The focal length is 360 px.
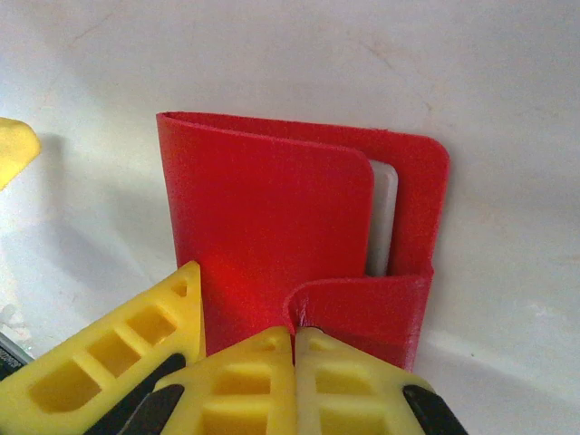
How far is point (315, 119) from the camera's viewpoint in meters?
0.093

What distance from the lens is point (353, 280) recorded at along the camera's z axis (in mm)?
89

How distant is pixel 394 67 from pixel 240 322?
3.43 inches

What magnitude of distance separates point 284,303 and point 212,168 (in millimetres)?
43

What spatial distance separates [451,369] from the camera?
98 millimetres

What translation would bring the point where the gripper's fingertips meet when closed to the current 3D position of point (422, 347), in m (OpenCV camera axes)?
(0.037, 0.003, 0.007)

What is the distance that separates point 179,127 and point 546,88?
0.087m

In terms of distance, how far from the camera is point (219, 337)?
12.7cm

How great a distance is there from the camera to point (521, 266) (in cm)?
8.0

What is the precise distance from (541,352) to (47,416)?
108 mm

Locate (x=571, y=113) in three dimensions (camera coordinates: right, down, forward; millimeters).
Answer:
(53, -19, 66)

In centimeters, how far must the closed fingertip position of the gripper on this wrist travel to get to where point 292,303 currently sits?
1.1

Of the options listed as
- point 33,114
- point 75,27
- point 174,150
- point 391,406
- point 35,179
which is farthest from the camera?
point 35,179

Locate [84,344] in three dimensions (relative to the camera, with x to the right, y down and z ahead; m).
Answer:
(-0.047, 0.029, 0.081)

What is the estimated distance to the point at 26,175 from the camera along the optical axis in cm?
18.7

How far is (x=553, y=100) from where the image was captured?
6.7 cm

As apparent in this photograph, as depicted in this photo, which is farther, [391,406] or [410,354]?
[410,354]

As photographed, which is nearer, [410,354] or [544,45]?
[544,45]

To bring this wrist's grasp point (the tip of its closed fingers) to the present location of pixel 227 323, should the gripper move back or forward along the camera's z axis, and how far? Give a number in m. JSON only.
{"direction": "forward", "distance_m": 0.027}

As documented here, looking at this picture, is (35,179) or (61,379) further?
(35,179)

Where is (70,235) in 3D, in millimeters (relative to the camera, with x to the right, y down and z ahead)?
(-115, 9, 186)

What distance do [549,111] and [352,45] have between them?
0.043m

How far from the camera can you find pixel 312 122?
0.093m

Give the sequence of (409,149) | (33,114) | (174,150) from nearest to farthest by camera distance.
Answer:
(409,149) → (174,150) → (33,114)

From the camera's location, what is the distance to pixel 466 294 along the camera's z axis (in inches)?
3.49

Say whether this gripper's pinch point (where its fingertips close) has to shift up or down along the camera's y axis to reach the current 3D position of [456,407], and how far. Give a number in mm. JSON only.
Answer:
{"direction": "down", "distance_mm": 21}

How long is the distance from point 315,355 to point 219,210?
0.161ft
